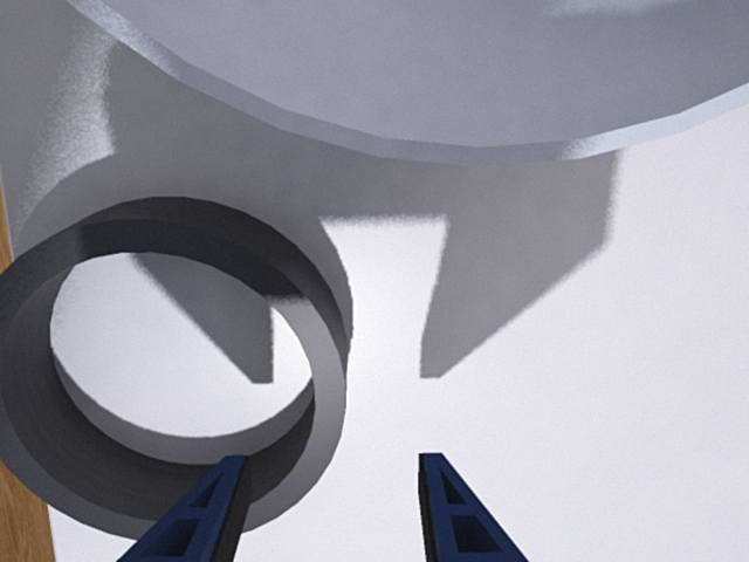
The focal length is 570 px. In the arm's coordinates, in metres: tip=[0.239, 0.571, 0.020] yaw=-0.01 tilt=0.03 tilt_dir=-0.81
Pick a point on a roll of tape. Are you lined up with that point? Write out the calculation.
Roll of tape: pixel (102, 463)
Spot straight below the gripper: (338, 404)
Gap right in the image ≈ -0.067 m
Gap up in the image ≈ -0.011 m
Image right, in the arm's axes = (cos(yaw), sin(yaw)) = (cos(-0.01), sin(-0.01)) = (1.000, -0.010)
Image up, in the arm's axes = (-sin(yaw), cos(yaw)) = (0.010, 1.000)
Move = gap right * image right + gap up * image up = -0.067 * (1.000, -0.010) + (-0.011) * (0.010, 1.000) = (-0.067, -0.010) m
Goal = tip + move = (0.239, 0.571) + (-0.067, -0.010) = (0.172, 0.561) m
Length of the move = sqrt((-0.067)^2 + (-0.010)^2) = 0.068 m
Lined up (within 0.02 m)? 0.068 >= 0.02, so no
